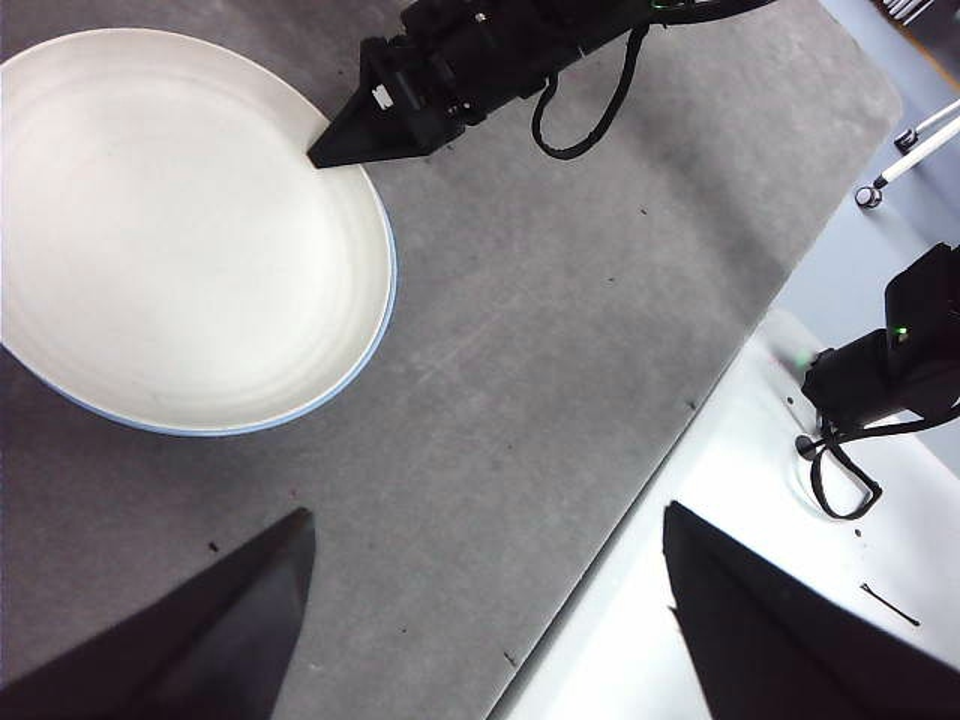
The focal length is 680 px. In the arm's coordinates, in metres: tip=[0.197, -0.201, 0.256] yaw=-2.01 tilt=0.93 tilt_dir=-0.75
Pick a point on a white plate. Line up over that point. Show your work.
White plate: at (201, 281)
Going straight down, the gripper lands at: (305, 660)
Gap right in the image ≈ -0.077 m
Gap up in the image ≈ 0.163 m
Image right, in the arm's axes = (cos(yaw), sin(yaw)) = (cos(-2.01), sin(-2.01)) = (-0.425, -0.905)
Image up, in the arm's axes = (-sin(yaw), cos(yaw)) = (0.905, -0.425)
Move = gap right × image right + gap up × image up = -0.077 × (-0.425, -0.905) + 0.163 × (0.905, -0.425) = (0.180, 0.000) m
Goal = tip + move = (0.197, -0.201) + (0.180, 0.000) = (0.377, -0.201) m
Distance to move = √(0.180² + 0.000²) = 0.180 m
Lined up before the move (within 0.02 m)? 0.180 ≥ 0.02, so no
